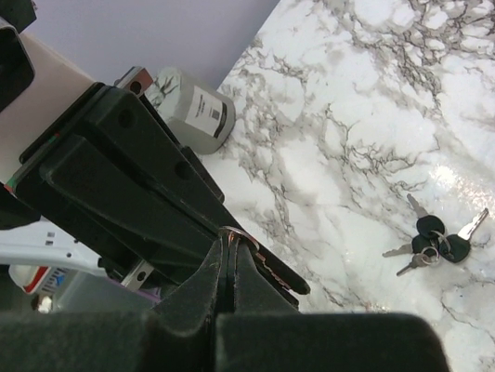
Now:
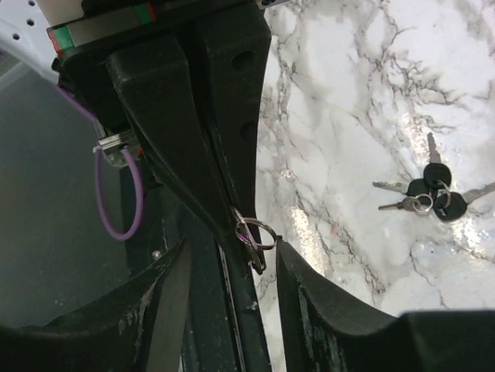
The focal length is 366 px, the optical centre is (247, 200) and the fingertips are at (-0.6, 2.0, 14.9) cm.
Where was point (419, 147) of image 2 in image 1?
[405, 209]
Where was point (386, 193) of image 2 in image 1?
[397, 259]
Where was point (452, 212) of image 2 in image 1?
[459, 253]
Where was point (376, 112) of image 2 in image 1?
[359, 196]
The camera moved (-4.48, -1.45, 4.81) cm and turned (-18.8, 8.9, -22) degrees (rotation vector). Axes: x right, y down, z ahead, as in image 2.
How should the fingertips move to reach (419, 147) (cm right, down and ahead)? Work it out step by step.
In image 1: (405, 209)
Lens distortion: small
Without the rotation = (405, 209) rotated by (18.8, -8.9, 22) degrees = (353, 139)
Shift in x = 353 - 419 = -66 px
Pixels from centre = 353 - 247 = 106 px
Depth = (focal length * move right - pixels from centre * move ahead) / shift = (366 * (-4.48) - 106 * 4.81) / (-66) = (-1639.68 - 509.86) / (-66) = -2149.54 / (-66) = 32.6 cm
Right of the camera = (x - centre x) * depth / focal length = (419 - 247) * 32.6 / 366 = 15.3 cm
Down from the camera = (y - centre y) * depth / focal length = (147 - 200) * 32.6 / 366 = -4.7 cm
From the fingertips = (right, down, depth) - fingertips = (15.3, -4.7, 32.6) - (-0.6, 2.0, 14.9) = (15.9, -6.7, 17.7) cm
Between the fingers? no
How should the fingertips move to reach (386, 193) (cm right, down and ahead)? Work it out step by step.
In image 1: (397, 259)
Lens distortion: small
Without the rotation = (397, 259) rotated by (18.8, -8.9, 22) degrees = (324, 179)
Shift in x = 324 - 386 = -62 px
Pixels from centre = 324 - 247 = 77 px
Depth = (focal length * move right - pixels from centre * move ahead) / shift = (366 * (-4.48) - 77 * 4.81) / (-62) = (-1639.68 - 370.37) / (-62) = -2010.05 / (-62) = 32.4 cm
Right of the camera = (x - centre x) * depth / focal length = (386 - 247) * 32.4 / 366 = 12.3 cm
Down from the camera = (y - centre y) * depth / focal length = (193 - 200) * 32.4 / 366 = -0.6 cm
From the fingertips = (right, down, depth) - fingertips = (12.3, -0.6, 32.4) - (-0.6, 2.0, 14.9) = (12.9, -2.6, 17.5) cm
Between the fingers? no
